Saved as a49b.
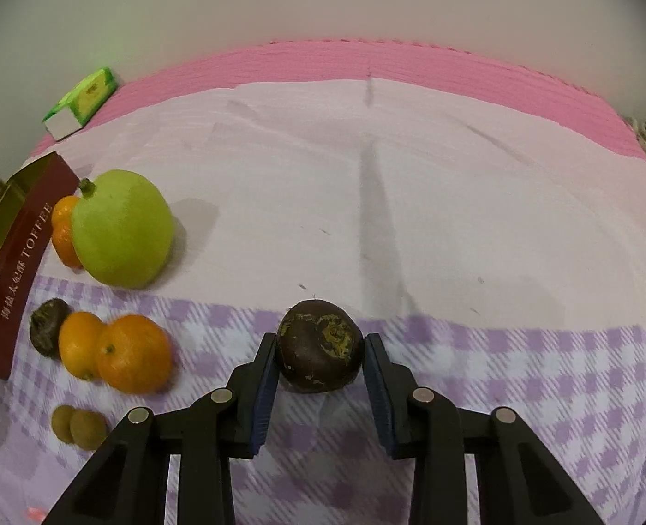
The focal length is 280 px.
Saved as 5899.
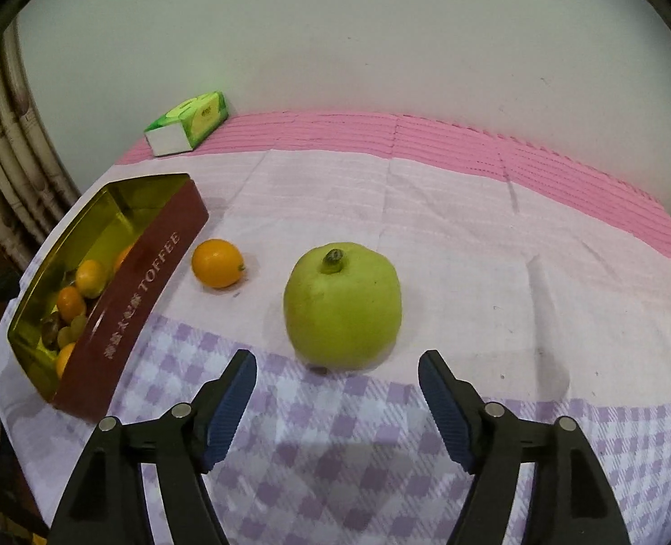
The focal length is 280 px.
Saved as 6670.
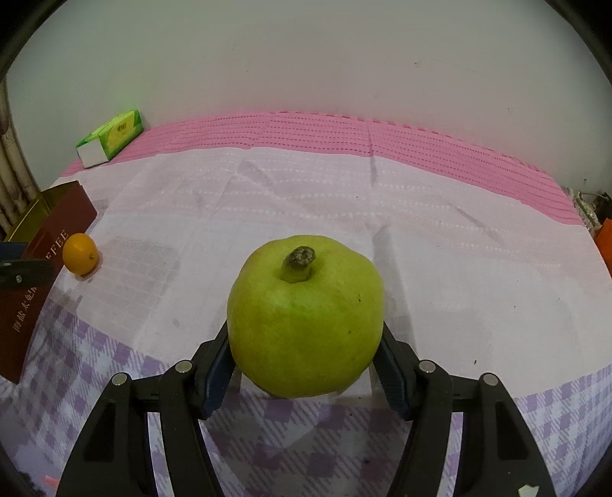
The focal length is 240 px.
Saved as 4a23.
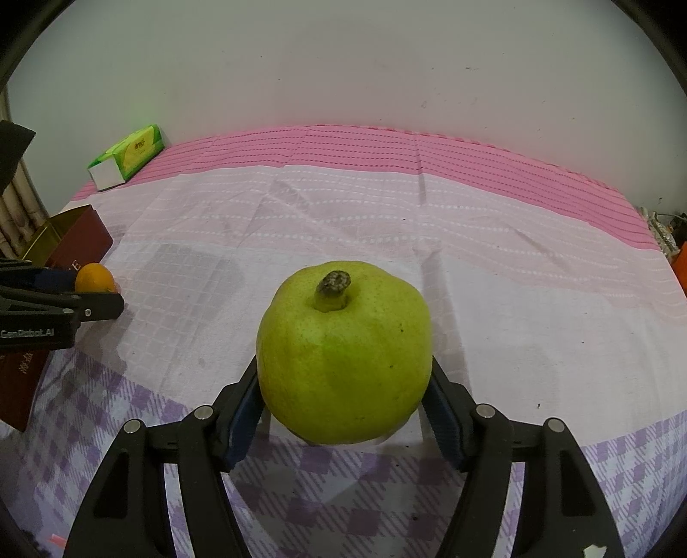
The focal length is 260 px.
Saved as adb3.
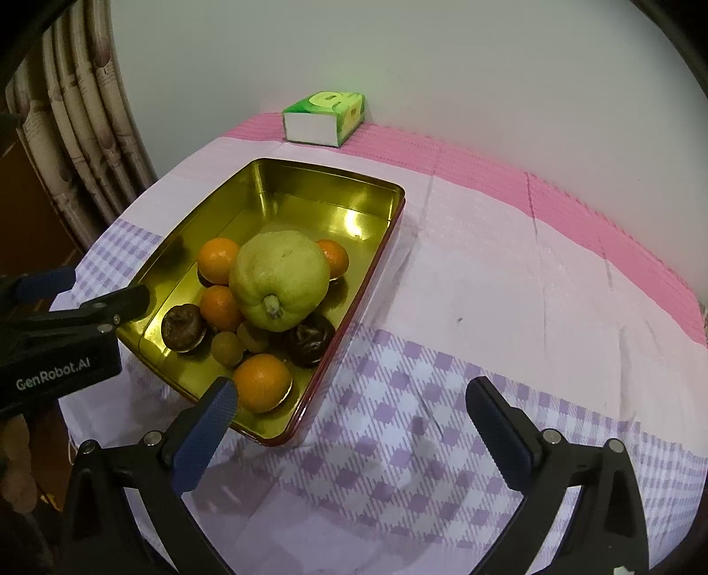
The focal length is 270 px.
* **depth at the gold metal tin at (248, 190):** 27.0 centimetres
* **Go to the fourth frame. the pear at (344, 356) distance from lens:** 6.9 centimetres
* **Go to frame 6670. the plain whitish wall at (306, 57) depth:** 26.0 centimetres
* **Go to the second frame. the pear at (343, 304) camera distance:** 12.0 centimetres
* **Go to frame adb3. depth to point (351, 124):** 37.4 centimetres
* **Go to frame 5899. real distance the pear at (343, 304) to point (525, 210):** 23.4 centimetres
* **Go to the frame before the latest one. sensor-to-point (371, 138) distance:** 29.6 centimetres
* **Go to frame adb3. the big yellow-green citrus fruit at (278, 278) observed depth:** 13.6 centimetres
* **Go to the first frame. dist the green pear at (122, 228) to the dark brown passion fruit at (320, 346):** 10.8 centimetres
